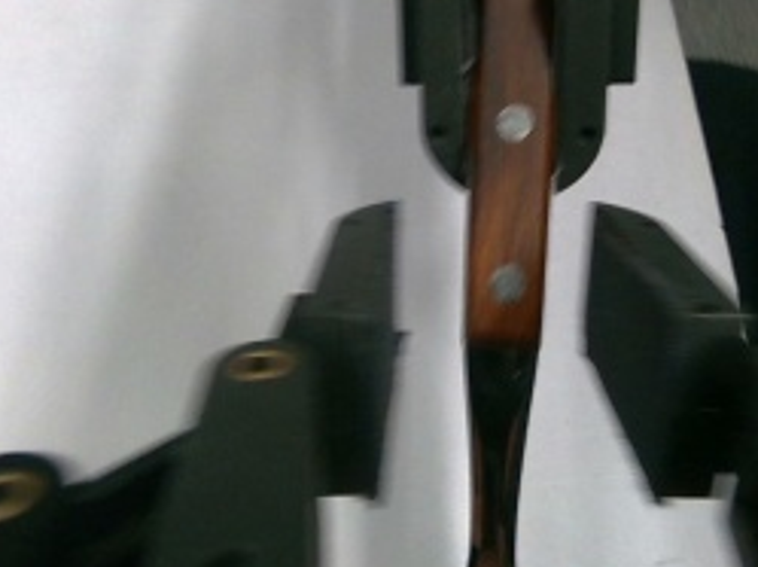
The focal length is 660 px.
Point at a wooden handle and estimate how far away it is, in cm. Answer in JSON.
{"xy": [522, 114], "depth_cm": 9.3}
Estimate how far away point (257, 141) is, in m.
0.198
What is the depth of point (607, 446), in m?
0.163
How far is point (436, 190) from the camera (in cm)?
19.2
